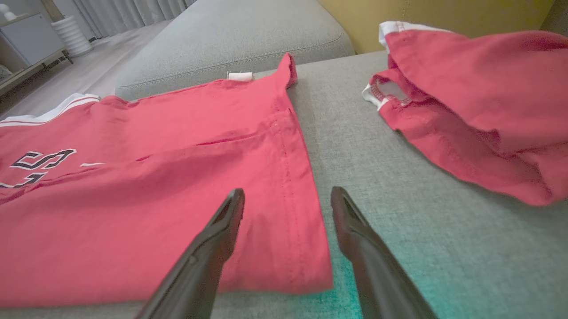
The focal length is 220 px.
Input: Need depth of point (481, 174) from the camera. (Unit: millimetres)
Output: 114
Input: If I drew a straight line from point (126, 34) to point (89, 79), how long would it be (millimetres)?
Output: 1517
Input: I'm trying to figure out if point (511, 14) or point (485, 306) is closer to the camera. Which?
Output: point (485, 306)
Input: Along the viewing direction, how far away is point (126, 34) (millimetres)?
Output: 2665
